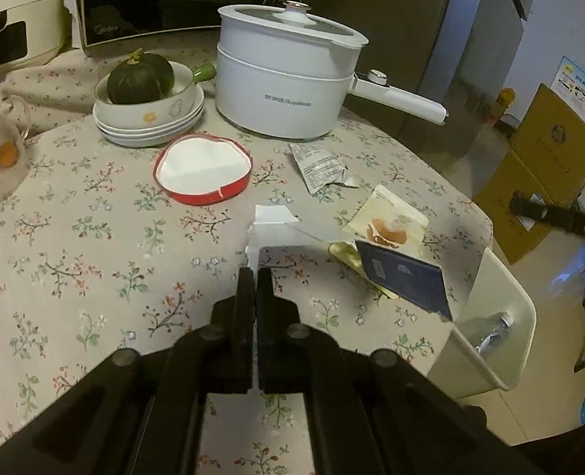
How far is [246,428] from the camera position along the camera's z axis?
0.577ft

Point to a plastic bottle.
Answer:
(494, 333)

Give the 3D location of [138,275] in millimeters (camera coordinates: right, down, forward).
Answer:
(-138, 37, 227)

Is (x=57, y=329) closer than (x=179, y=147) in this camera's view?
Yes

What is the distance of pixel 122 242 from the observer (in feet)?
0.788

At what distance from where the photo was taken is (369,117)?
2.140ft

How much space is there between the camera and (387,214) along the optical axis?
343 mm

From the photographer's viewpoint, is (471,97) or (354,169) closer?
(354,169)

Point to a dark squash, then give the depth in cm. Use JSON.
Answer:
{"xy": [139, 76], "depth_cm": 26.7}

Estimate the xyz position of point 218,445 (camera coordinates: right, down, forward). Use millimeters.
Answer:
(-47, 157, 162)

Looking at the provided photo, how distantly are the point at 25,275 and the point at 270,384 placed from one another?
27.2cm

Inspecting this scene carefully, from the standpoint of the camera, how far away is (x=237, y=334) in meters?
0.085

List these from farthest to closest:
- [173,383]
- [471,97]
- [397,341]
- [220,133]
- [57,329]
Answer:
[471,97] → [220,133] → [397,341] → [57,329] → [173,383]

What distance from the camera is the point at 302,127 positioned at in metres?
0.378

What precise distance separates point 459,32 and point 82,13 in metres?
0.668

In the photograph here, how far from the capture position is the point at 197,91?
355 millimetres

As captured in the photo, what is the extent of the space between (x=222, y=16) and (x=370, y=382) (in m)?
0.413

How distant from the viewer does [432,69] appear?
0.463m

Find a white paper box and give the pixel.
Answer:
(274, 227)

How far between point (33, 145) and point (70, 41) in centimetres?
25.8
